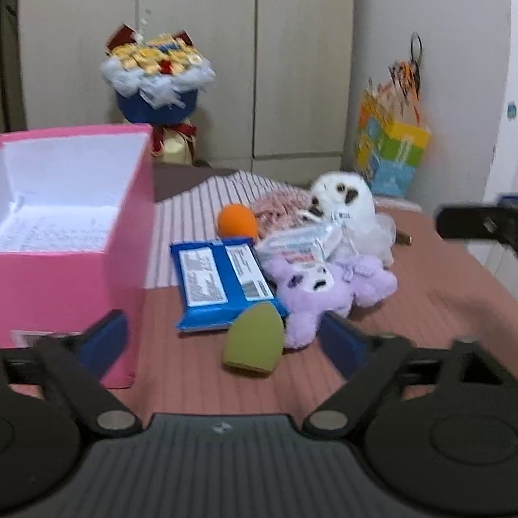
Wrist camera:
If this photo were rotated a quarter turn clockwise, would the blue wipes pack at [219, 276] end up above or below the purple plush at [311, 289]? above
If the purple plush at [311, 289] and the blue wipes pack at [219, 276] were both pushed leftward across the camera's view, which of the blue wipes pack at [219, 276] or the purple plush at [311, 289] would be in the lead? the blue wipes pack
